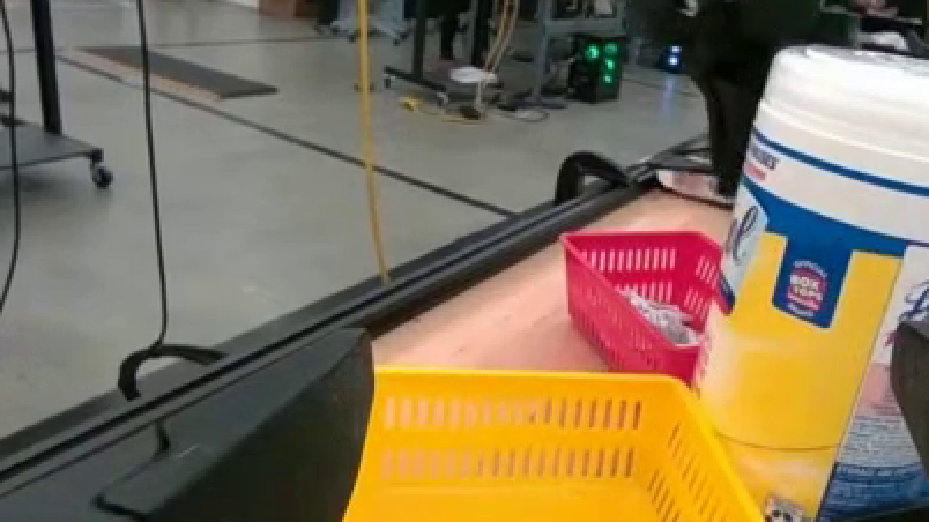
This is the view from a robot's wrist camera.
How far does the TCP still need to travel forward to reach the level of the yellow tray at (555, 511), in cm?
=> 17.3 cm
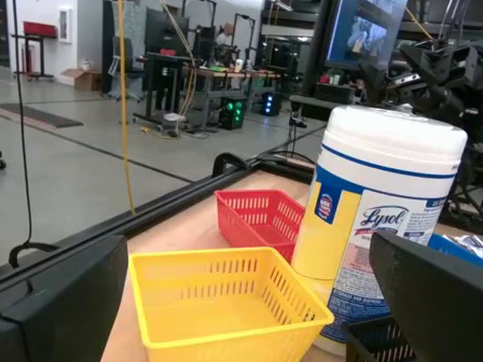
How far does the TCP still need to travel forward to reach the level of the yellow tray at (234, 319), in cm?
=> 17.6 cm
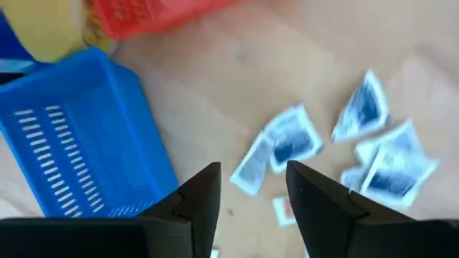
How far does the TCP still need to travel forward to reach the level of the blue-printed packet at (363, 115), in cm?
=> 9.2 cm
